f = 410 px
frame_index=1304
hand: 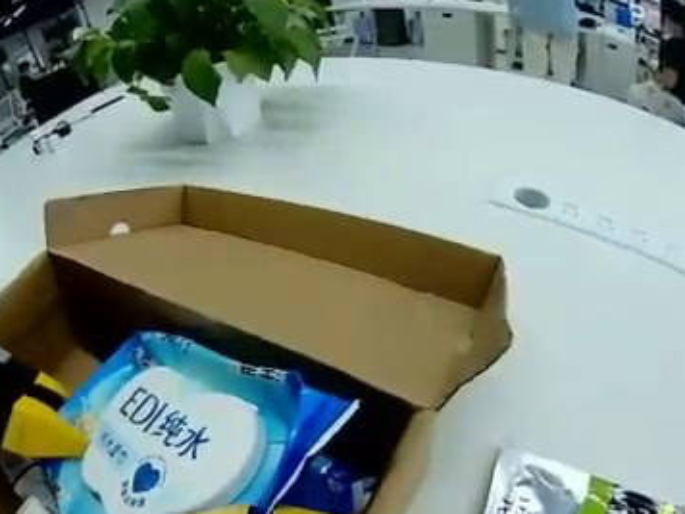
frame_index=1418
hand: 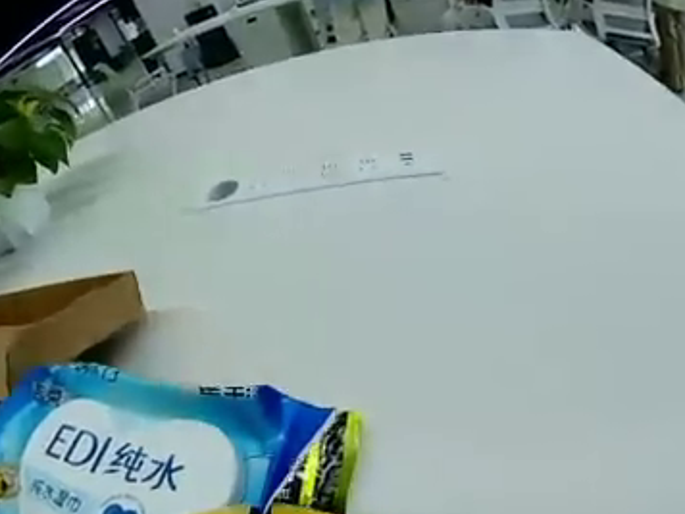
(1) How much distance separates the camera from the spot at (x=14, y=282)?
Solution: 47.7 centimeters
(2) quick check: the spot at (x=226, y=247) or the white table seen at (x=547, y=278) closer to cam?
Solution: the white table seen at (x=547, y=278)
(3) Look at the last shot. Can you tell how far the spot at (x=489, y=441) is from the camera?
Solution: 19.3 centimeters
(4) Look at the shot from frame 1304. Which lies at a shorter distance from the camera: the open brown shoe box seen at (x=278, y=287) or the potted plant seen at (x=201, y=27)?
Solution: the open brown shoe box
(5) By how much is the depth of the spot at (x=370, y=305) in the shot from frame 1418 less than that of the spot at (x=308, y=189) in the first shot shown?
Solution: 16.4 centimeters
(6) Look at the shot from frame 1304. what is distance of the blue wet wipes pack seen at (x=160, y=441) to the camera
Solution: 13.8 centimeters
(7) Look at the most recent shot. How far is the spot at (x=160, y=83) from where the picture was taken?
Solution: 291.1 centimeters
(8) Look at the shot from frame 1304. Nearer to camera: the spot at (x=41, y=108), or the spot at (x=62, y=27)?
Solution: the spot at (x=41, y=108)
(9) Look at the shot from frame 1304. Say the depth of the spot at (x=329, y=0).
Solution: 471.0 centimeters
